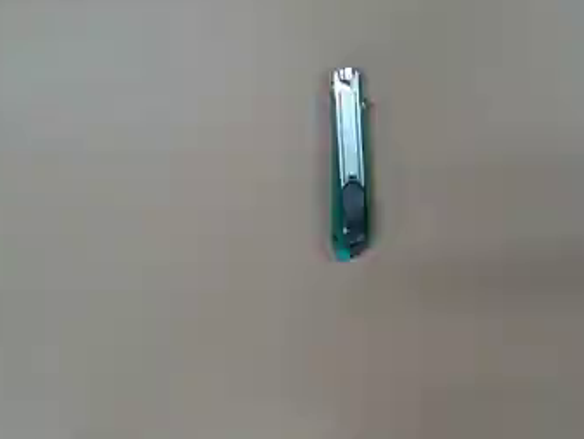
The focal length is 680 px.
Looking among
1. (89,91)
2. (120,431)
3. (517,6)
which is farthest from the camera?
(120,431)

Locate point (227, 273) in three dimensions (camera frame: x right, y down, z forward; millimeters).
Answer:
(-61, 52, 643)

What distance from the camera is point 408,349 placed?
0.64 metres

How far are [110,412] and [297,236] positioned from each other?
0.862 ft

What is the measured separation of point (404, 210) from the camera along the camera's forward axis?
621 mm

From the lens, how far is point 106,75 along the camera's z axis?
620mm

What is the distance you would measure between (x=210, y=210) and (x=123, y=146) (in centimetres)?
9.9

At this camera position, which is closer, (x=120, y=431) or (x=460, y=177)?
(x=460, y=177)

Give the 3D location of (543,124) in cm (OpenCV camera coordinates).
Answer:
(22.6, -8.5, 59.9)

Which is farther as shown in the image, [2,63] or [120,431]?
[120,431]

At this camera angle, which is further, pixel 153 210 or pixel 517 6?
pixel 153 210

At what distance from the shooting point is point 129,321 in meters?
0.66

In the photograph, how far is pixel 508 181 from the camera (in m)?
0.61

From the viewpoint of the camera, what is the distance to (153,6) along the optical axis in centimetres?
60.8

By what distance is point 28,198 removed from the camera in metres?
0.65

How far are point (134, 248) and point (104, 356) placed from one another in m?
0.12

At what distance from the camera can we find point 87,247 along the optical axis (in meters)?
0.65

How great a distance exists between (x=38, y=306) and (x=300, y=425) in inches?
11.16

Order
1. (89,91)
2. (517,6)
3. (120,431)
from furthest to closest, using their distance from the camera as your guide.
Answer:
(120,431), (89,91), (517,6)

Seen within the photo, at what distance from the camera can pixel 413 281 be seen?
63.2 cm

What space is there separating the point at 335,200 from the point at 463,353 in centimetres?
19.4

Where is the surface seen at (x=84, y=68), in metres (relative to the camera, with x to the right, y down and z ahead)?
(-0.189, -0.137, 0.621)

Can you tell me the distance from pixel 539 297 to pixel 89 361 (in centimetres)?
44.2
